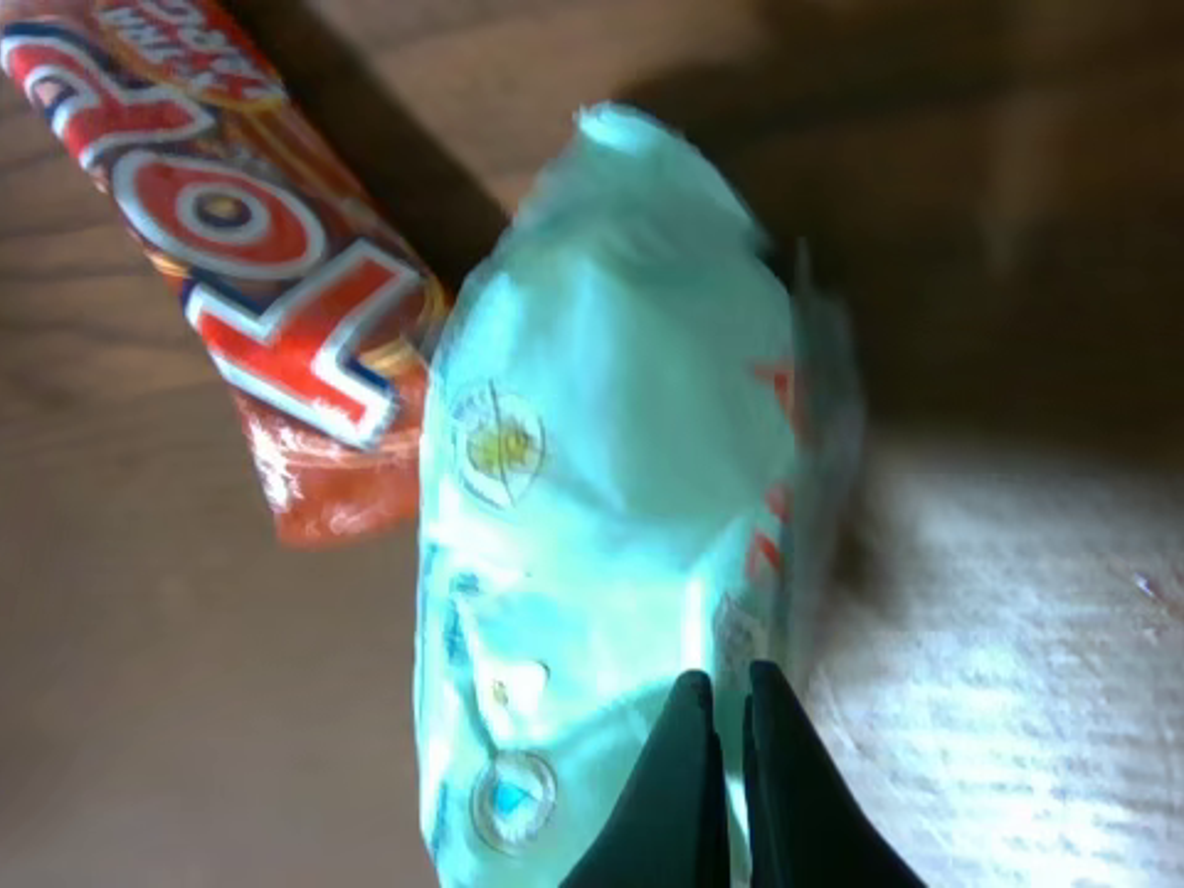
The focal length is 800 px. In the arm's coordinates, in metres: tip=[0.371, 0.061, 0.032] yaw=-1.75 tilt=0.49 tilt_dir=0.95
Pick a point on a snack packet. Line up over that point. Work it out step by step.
Snack packet: pixel (635, 457)
Spot straight below the gripper: (821, 599)
Offset right in the image ≈ -0.011 m
Offset up in the image ≈ 0.032 m
Image right, in the arm's axes = (cos(yaw), sin(yaw)) = (cos(-1.75), sin(-1.75)) = (-0.178, -0.984)
Image up, in the arm's axes = (-sin(yaw), cos(yaw)) = (0.984, -0.178)
Move = offset right × image right + offset up × image up = -0.011 × (-0.178, -0.984) + 0.032 × (0.984, -0.178) = (0.033, 0.005) m
New position = tip + move = (0.371, 0.061) + (0.033, 0.005) = (0.404, 0.066) m
Distance to move = √(0.033² + 0.005²) = 0.033 m
Lined up already (within 0.02 m)? 0.033 ≥ 0.02, so no
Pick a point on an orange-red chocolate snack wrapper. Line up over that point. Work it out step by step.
Orange-red chocolate snack wrapper: pixel (312, 299)
Spot straight below the gripper: (821, 599)
Offset right in the image ≈ -0.073 m
Offset up in the image ≈ 0.048 m
Image right, in the arm's axes = (cos(yaw), sin(yaw)) = (cos(-1.75), sin(-1.75)) = (-0.178, -0.984)
Image up, in the arm's axes = (-sin(yaw), cos(yaw)) = (0.984, -0.178)
Move = offset right × image right + offset up × image up = -0.073 × (-0.178, -0.984) + 0.048 × (0.984, -0.178) = (0.060, 0.063) m
New position = tip + move = (0.371, 0.061) + (0.060, 0.063) = (0.431, 0.124) m
Distance to move = √(0.060² + 0.063²) = 0.087 m
Lined up already (within 0.02 m)? 0.087 ≥ 0.02, so no
